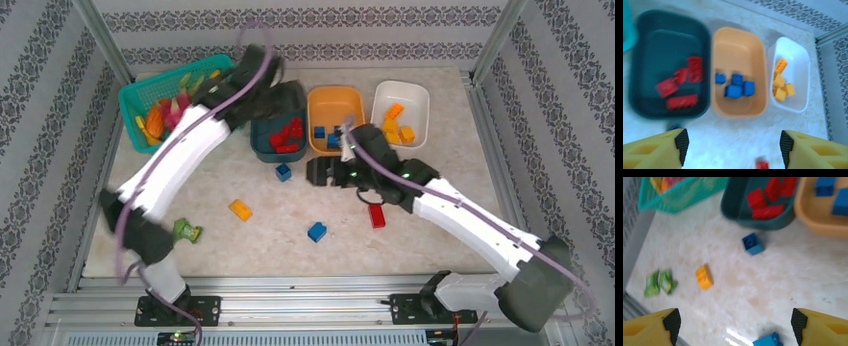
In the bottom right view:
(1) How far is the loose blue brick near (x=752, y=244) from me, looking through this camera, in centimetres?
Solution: ~28.6 centimetres.
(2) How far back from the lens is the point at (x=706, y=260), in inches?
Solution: ~15.3 inches.
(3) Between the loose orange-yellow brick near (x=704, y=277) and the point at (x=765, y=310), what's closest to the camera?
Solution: The point at (x=765, y=310).
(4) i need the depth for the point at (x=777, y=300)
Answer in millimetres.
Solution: ~273 millimetres.
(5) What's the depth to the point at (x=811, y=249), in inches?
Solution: ~10.4 inches.
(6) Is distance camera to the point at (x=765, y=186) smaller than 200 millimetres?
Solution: No.
